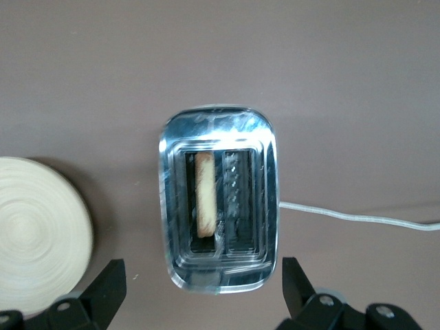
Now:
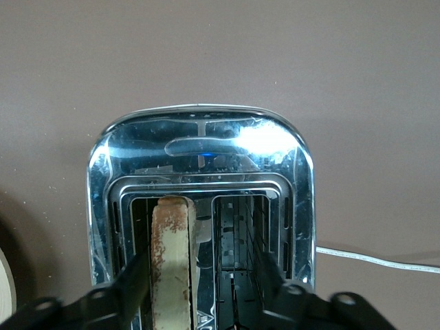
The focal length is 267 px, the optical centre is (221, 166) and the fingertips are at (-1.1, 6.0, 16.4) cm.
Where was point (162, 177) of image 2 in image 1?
[199, 141]
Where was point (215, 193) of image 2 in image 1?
[225, 150]
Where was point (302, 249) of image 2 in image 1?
[270, 179]
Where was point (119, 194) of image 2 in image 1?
[177, 150]
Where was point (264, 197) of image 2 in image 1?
[249, 152]
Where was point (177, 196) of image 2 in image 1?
[206, 151]
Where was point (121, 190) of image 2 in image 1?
[178, 148]
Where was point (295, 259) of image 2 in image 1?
[266, 184]
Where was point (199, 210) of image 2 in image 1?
[216, 158]
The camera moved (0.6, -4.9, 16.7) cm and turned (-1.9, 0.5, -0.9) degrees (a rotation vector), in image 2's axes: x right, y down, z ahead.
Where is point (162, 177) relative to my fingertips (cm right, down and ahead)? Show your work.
Match in image 1: (199, 141)
Lens distortion: small
With the camera's turn undone = (199, 141) rotated by (1.9, -0.5, 0.9) degrees = (197, 132)
Shift in y = 132 - 177 = -45 px
Pixels from centre = 132 - 166 = -34 px
Depth = (focal length * move down - pixels from centre * move ahead) / shift = (267 * (-4.9) - (-34) * 16.7) / (-45) = (-1308.3 - (-567.8)) / (-45) = -740.5 / (-45) = 16.5 cm
Right of the camera = (x - centre x) * depth / focal length = (162 - 221) * 16.5 / 267 = -3.6 cm
Down from the camera = (y - centre y) * depth / focal length = (177 - 166) * 16.5 / 267 = 0.7 cm
Offset = (right, down, depth) - fingertips = (-3.6, 0.7, 16.5) - (-1.1, 6.0, 16.4) = (-2.5, -5.3, 0.1) cm
Is that point where the fingertips would close? no
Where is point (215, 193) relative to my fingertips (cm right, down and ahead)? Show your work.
Match in image 1: (225, 150)
Lens distortion: small
With the camera's turn undone = (225, 150) rotated by (1.9, -0.5, 0.9) degrees = (223, 141)
Shift in y = 141 - 193 = -52 px
Pixels from centre = 141 - 166 = -25 px
Depth = (focal length * move down - pixels from centre * move ahead) / shift = (267 * (-4.9) - (-25) * 16.7) / (-52) = (-1308.3 - (-417.5)) / (-52) = -890.8 / (-52) = 17.1 cm
Right of the camera = (x - centre x) * depth / focal length = (215 - 221) * 17.1 / 267 = -0.4 cm
Down from the camera = (y - centre y) * depth / focal length = (193 - 166) * 17.1 / 267 = 1.7 cm
Offset = (right, down, depth) - fingertips = (-0.4, 1.7, 17.1) - (-1.1, 6.0, 16.4) = (0.7, -4.3, 0.7) cm
Is that point where the fingertips would close? no
